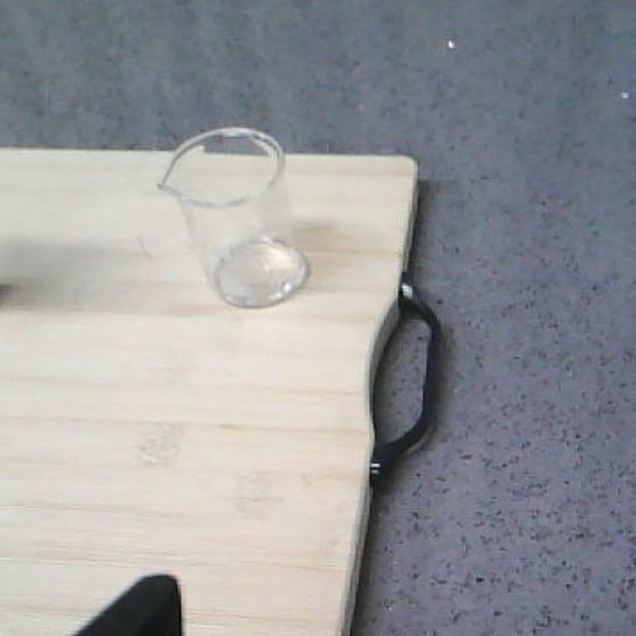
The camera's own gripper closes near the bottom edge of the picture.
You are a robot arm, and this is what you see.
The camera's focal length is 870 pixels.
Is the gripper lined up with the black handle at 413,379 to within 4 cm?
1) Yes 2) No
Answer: 2
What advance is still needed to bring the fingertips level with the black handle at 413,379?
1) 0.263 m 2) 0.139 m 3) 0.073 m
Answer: 1
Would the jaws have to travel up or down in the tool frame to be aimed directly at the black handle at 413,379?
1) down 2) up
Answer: 1
